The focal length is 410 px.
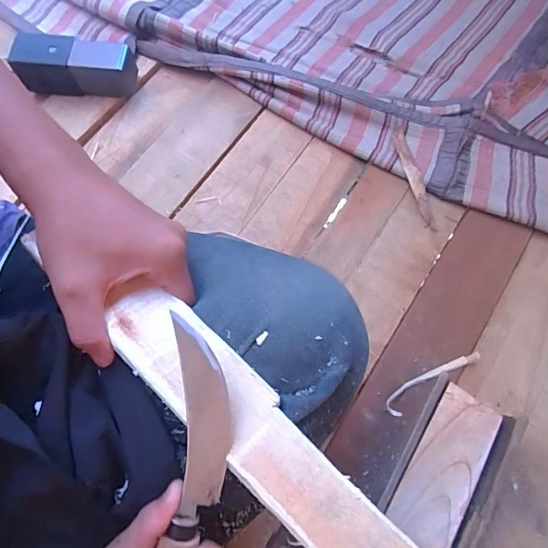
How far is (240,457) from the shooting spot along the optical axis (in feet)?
0.756

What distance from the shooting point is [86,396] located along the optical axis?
0.841ft

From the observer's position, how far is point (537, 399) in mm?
481

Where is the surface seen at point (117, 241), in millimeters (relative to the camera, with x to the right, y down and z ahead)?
(-95, -20, 250)

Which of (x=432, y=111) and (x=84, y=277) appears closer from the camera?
(x=84, y=277)

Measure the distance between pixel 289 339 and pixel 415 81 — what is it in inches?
21.57

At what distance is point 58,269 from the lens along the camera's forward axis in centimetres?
23.4

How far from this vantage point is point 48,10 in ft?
2.196

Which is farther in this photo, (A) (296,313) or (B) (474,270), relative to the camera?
(B) (474,270)

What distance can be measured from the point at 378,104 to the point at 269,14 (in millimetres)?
250

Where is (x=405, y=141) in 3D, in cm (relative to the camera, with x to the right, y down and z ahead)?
(18.8, -18.9, 58.9)

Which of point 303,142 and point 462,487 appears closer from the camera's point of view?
point 462,487

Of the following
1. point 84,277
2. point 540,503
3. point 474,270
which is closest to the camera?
point 84,277

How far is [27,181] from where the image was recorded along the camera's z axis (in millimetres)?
234

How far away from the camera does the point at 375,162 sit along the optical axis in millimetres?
581

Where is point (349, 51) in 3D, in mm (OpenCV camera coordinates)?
(120, -354, 653)

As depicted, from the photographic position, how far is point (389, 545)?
227 millimetres

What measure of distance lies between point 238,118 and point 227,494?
510mm

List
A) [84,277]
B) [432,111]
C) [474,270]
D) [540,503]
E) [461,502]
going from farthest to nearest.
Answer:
[432,111] > [474,270] > [540,503] > [461,502] > [84,277]

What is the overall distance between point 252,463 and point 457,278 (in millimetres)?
403

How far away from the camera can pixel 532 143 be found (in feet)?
1.921

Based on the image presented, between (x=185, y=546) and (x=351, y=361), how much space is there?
0.141 meters

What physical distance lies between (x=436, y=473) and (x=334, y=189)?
0.360 meters
